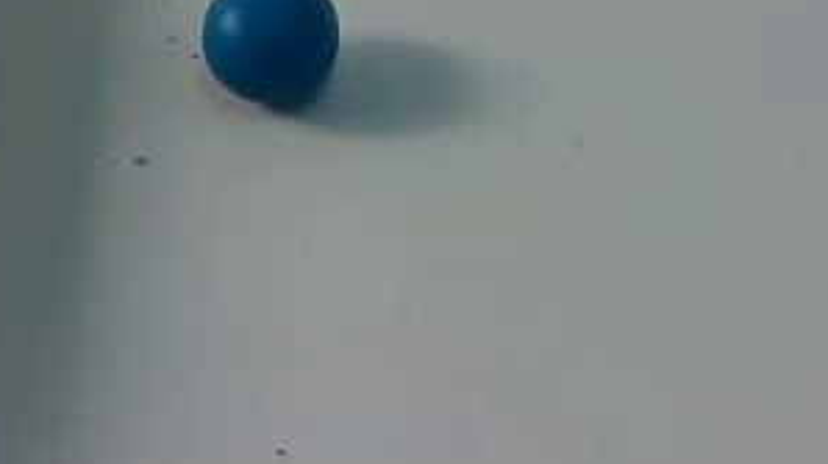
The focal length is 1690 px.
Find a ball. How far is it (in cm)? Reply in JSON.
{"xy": [270, 37], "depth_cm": 49.8}
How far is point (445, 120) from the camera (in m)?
0.521
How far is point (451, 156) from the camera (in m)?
0.510
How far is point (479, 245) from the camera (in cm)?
48.7
